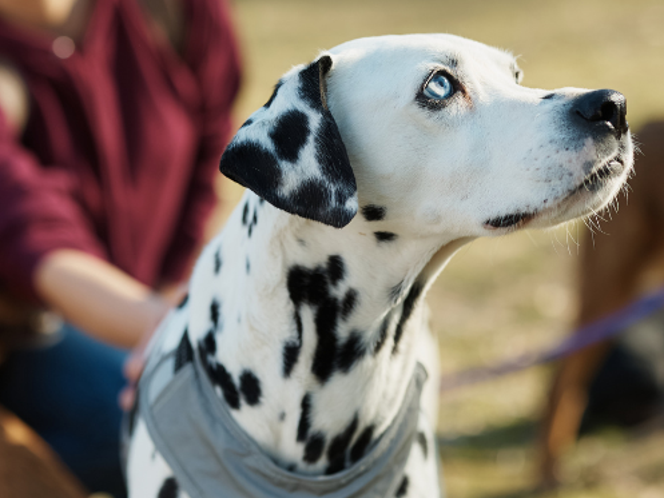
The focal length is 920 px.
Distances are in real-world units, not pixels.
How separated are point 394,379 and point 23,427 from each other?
1.27 m

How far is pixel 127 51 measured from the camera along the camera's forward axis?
313 cm

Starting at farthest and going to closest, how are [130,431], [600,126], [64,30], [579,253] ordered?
[579,253]
[64,30]
[130,431]
[600,126]

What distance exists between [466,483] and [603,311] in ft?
3.37

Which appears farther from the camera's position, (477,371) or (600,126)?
(477,371)

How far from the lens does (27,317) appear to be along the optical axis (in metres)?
3.06

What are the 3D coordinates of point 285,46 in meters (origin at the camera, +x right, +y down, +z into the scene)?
(-0.66, -2.81, 12.83)

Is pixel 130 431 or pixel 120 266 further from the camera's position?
pixel 120 266

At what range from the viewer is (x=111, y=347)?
3150 mm

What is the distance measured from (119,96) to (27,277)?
2.63 feet

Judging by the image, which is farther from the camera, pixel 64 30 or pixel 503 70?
pixel 64 30

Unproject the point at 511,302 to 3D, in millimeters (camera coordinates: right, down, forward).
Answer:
(1184, 358, 6316)

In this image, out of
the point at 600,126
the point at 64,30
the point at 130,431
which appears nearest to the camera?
the point at 600,126

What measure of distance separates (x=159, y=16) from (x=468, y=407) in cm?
288

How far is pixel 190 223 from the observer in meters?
3.45

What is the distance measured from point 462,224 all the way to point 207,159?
184 cm

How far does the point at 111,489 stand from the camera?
9.89 ft

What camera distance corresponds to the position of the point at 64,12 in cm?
304

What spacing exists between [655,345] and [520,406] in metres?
0.80

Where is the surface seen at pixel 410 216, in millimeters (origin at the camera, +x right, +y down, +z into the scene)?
(147, -61, 1779)

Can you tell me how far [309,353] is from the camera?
1.87 meters

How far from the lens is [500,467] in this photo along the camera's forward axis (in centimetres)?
461

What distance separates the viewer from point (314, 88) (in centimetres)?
175
